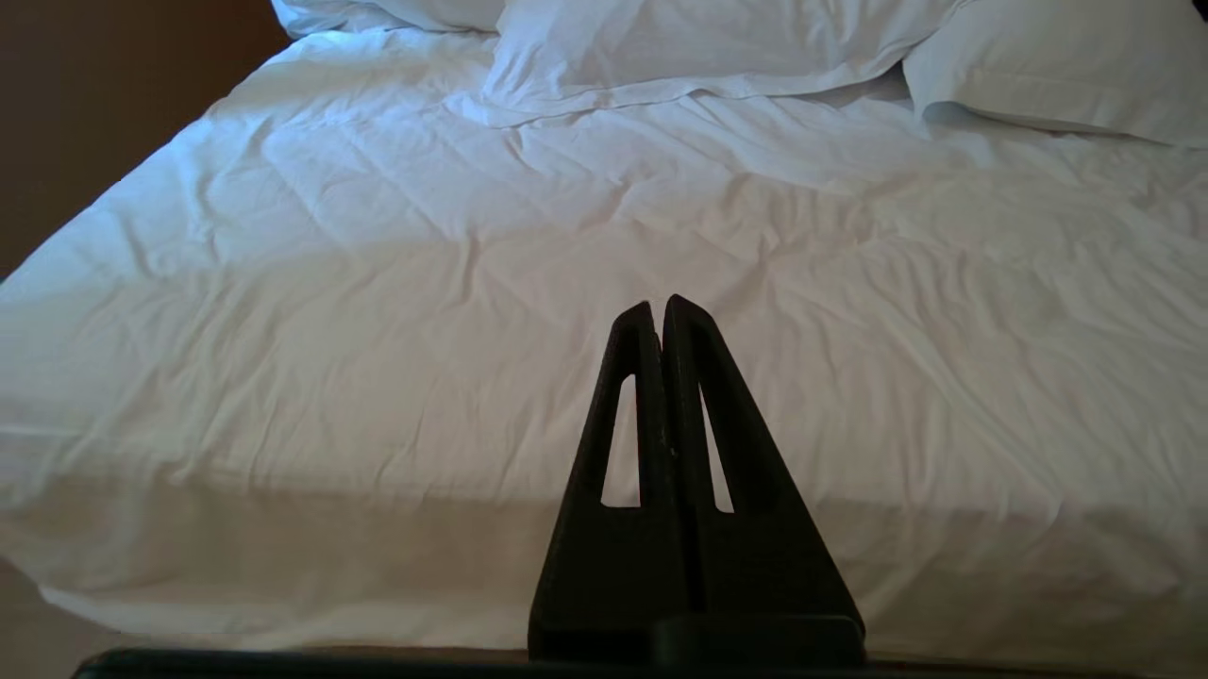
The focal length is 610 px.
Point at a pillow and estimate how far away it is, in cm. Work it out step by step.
Pixel: (589, 53)
Edge pixels: (495, 58), (899, 58)
Span in the image = 899 - 495 = 404 px
Physical span ~ 61.7 cm
Depth = focal length * physical span / span in the image = 610 * 61.7 / 404 = 93.2 cm
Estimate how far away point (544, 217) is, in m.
0.72
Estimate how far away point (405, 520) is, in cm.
52.0
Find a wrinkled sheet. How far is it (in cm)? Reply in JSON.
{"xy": [304, 326], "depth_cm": 59.1}
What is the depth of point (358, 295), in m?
0.62
